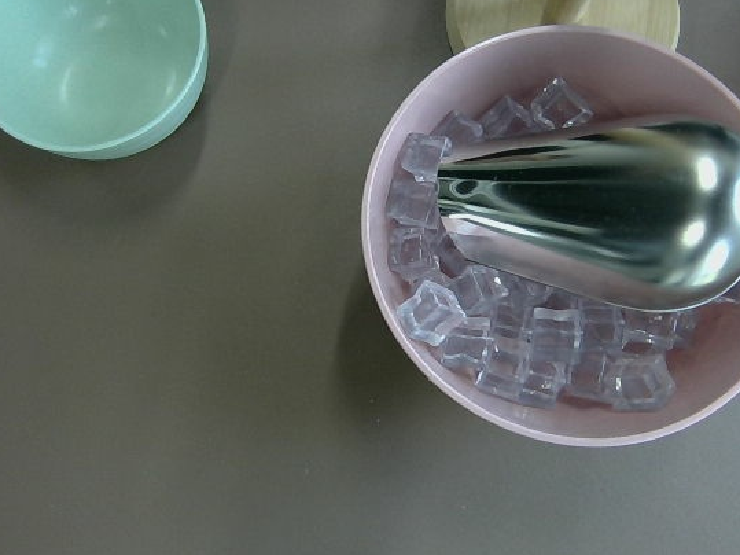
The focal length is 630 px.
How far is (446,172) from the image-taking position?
0.307m

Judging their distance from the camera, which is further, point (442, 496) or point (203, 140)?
point (203, 140)

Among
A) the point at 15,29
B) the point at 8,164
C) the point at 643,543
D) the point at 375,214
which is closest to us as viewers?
the point at 375,214

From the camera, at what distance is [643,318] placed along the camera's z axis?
12.25 inches

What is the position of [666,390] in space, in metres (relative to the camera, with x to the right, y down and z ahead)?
(0.140, 0.053, 0.297)

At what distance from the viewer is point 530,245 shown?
0.293 meters

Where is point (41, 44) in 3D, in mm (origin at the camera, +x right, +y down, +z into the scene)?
(-202, -143, 392)

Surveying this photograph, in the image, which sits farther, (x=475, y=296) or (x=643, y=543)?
(x=643, y=543)

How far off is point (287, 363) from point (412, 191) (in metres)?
0.128

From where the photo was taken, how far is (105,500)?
0.361 metres

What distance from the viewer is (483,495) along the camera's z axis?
0.356 meters

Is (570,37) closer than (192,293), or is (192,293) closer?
(570,37)

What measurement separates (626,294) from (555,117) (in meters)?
0.108

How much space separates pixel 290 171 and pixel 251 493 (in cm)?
19.2

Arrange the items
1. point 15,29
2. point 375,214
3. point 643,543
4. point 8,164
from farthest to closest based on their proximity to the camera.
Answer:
point 8,164, point 15,29, point 643,543, point 375,214

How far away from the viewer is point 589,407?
312 millimetres

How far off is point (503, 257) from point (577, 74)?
0.110 m

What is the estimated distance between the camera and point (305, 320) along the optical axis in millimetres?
378

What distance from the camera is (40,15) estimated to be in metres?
0.385

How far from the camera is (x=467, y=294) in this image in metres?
0.318

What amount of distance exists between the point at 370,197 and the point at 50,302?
217 millimetres

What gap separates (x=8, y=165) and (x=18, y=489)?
19.7cm

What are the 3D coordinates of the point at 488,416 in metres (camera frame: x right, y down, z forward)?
(0.051, 0.060, 0.273)
